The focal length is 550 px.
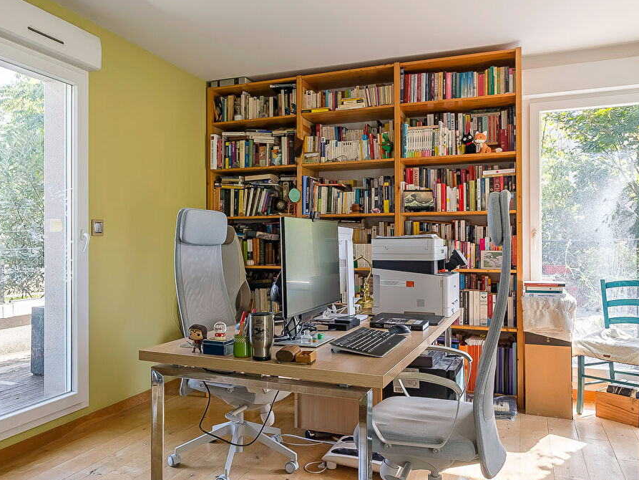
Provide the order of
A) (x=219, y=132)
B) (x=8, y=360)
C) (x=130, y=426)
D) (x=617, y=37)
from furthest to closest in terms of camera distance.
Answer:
(x=219, y=132) → (x=617, y=37) → (x=130, y=426) → (x=8, y=360)

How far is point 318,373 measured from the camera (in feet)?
5.66

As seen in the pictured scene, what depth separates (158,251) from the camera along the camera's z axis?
423cm

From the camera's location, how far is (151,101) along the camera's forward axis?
13.6ft

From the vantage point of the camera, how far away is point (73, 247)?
3311mm

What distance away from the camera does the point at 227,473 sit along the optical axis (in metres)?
2.69

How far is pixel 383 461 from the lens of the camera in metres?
2.09

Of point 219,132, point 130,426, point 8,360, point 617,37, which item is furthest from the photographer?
point 219,132

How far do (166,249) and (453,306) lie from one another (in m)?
2.28

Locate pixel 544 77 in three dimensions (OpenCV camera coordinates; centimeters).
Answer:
(171, -125, 442)

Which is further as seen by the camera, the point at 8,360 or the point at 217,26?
the point at 217,26

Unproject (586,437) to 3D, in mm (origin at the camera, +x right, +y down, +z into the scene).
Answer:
(1595, 1190, 3479)

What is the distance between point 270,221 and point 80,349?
2.06m

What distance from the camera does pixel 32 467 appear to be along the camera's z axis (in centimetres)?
277

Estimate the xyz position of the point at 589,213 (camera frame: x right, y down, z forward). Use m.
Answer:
(2.06, -0.21, 4.44)

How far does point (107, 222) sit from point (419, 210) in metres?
2.35

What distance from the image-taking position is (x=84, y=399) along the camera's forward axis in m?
3.36

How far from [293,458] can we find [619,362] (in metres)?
2.26

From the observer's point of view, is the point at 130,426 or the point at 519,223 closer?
the point at 130,426

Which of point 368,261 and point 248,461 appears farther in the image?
point 368,261

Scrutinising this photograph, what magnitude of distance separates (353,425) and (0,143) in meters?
2.53

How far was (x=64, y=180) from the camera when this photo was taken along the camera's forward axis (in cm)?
330

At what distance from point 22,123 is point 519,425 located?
3.58m
